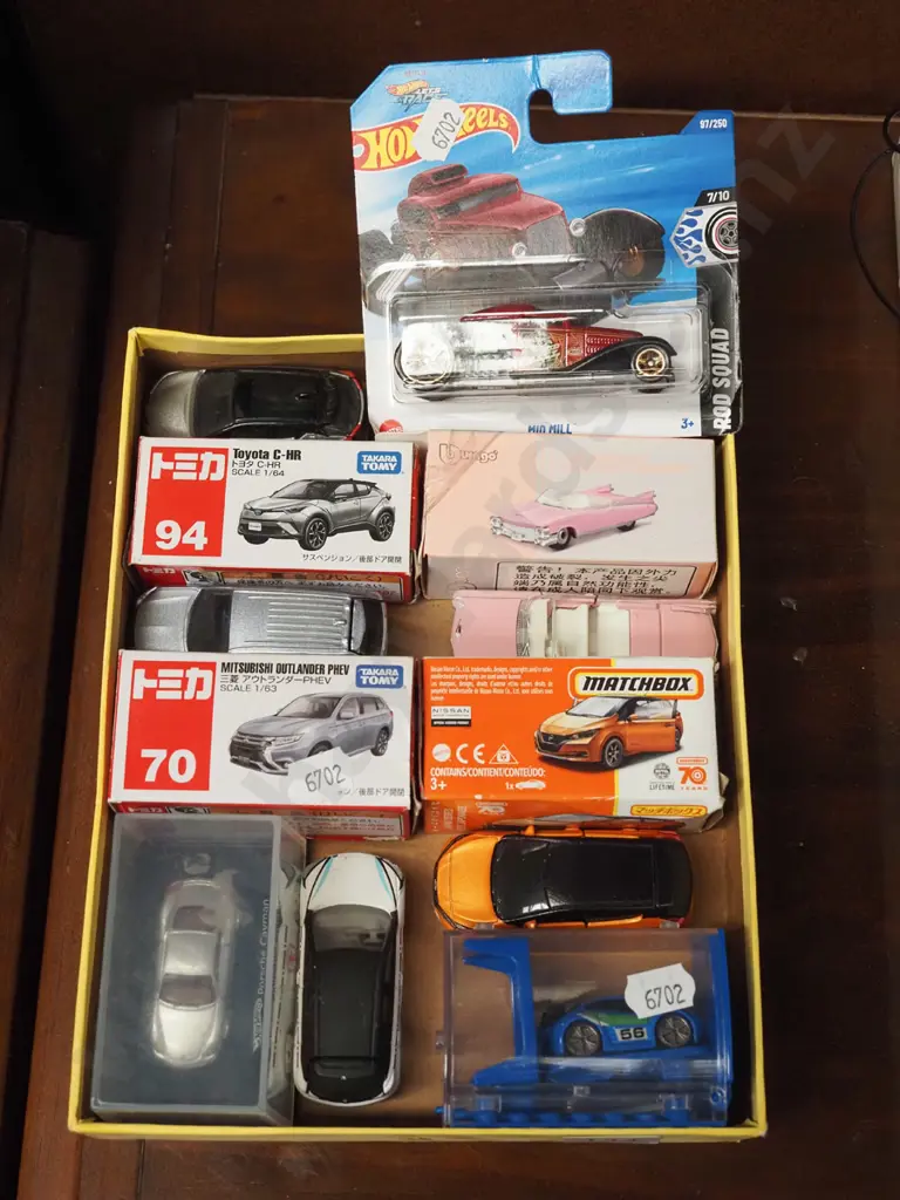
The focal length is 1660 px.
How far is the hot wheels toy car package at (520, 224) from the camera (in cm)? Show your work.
Edge pixels: (358, 246), (740, 246)
Physical span: about 10.5 cm
Apparent span = 740 - 358 = 382 px
Distance from the camera = focal length * physical span / apparent span = 1660 * 10.5 / 382 = 45.6 cm
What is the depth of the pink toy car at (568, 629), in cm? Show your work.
Edge pixels: (452, 624), (715, 626)
Physical span: about 7.6 cm
Apparent span = sqrt((715 - 452)^2 + (626 - 624)^2) = 263 px
Distance from the camera = focal length * physical span / apparent span = 1660 * 7.6 / 263 = 48.0 cm
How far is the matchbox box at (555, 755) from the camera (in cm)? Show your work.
Edge pixels: (421, 745), (717, 745)
Physical span: about 8.2 cm
Apparent span = 717 - 421 = 296 px
Distance from the camera = focal length * physical span / apparent span = 1660 * 8.2 / 296 = 46.0 cm
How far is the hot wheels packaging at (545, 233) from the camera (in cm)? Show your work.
Edge pixels: (357, 243), (737, 243)
Physical span: about 10.4 cm
Apparent span = 737 - 357 = 380 px
Distance from the camera = focal length * physical span / apparent span = 1660 * 10.4 / 380 = 45.4 cm
